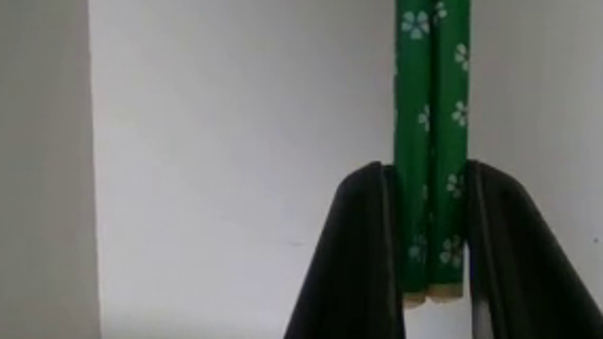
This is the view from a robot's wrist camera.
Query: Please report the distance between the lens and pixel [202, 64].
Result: about 211 millimetres
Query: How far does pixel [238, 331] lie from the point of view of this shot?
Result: about 245 millimetres
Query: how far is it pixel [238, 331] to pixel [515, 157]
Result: about 113 millimetres
